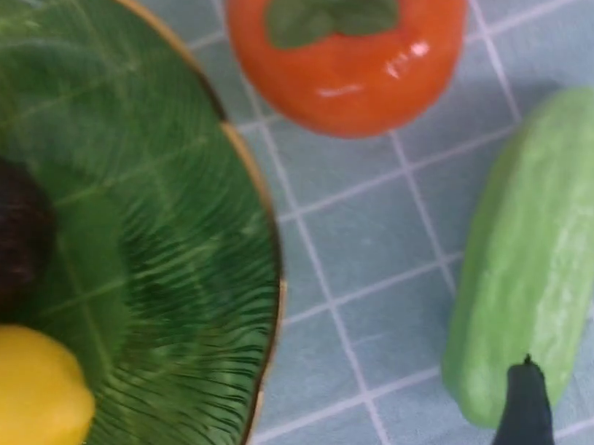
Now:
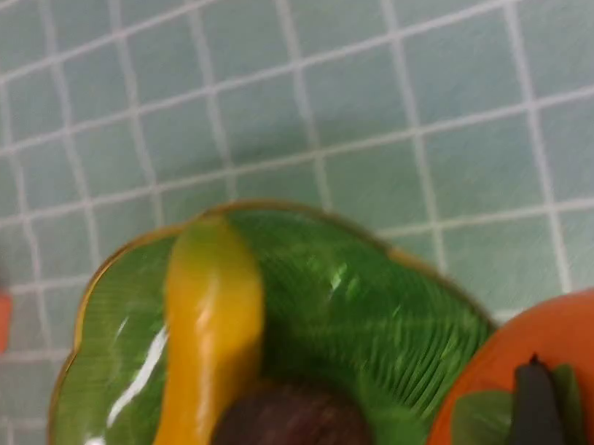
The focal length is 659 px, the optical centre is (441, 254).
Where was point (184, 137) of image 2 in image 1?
out of view
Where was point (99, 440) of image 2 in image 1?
out of view
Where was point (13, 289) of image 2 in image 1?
out of view
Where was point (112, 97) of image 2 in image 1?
out of view
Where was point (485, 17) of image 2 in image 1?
out of view
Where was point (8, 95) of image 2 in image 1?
out of view
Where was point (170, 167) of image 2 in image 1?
out of view
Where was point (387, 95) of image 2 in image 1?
out of view
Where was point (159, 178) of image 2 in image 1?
out of view
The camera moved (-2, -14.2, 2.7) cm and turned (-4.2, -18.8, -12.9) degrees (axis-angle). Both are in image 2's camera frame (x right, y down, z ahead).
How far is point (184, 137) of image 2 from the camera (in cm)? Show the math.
In image 1: out of view, so can't triangulate
Depth by eye ≈ 31.1 cm
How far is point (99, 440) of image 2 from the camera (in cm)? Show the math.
In image 1: out of view, so can't triangulate
Depth by eye ≈ 31.4 cm
